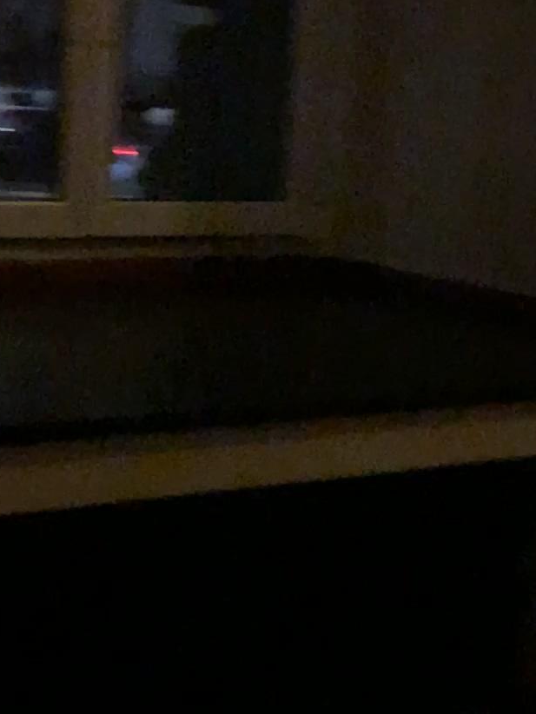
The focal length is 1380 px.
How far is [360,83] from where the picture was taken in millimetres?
3026

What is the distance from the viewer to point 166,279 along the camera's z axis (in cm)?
301

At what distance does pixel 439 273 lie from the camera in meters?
2.92

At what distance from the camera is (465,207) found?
286 cm

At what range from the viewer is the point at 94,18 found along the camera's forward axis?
2794mm
